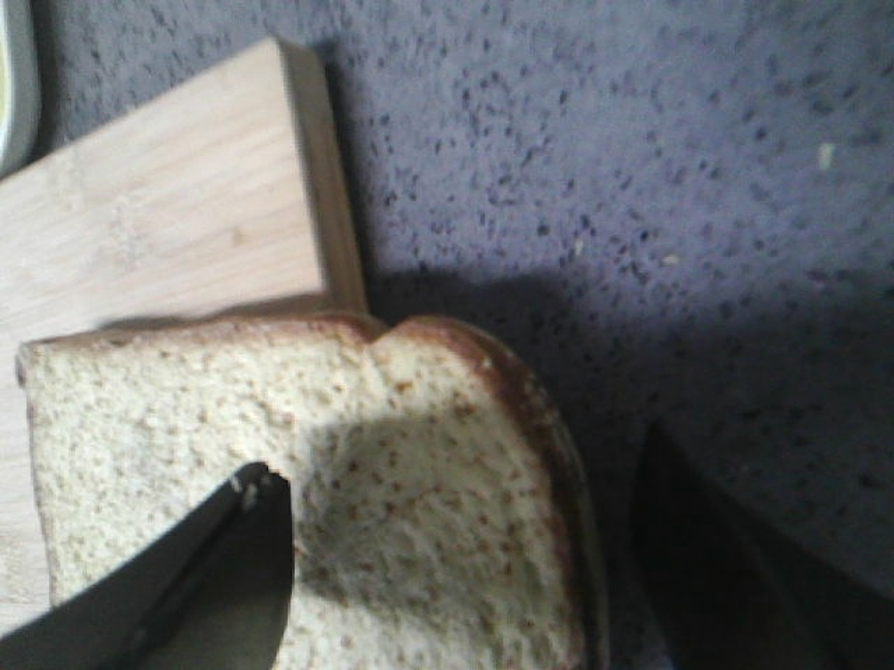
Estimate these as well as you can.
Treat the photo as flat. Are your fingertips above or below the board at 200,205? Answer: In the photo, the fingertips are below the board at 200,205.
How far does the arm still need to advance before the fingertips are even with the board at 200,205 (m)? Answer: I'd say 0.072m.
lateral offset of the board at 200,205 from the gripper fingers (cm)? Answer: It's 6.3cm to the left.
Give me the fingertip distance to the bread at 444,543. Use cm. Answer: Something like 0.8cm.
